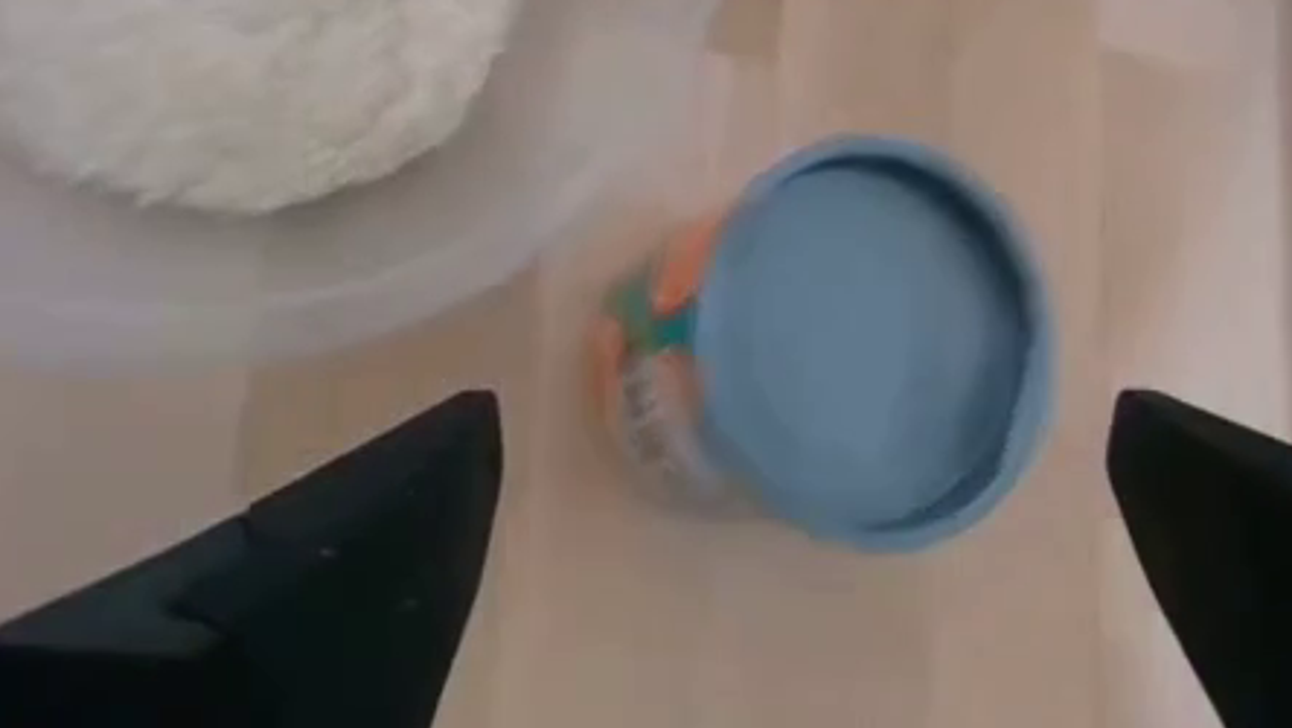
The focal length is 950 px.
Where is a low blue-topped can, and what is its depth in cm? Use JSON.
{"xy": [822, 339], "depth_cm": 14.1}
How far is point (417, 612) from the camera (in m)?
0.088
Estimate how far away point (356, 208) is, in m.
0.159
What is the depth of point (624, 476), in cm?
18.6
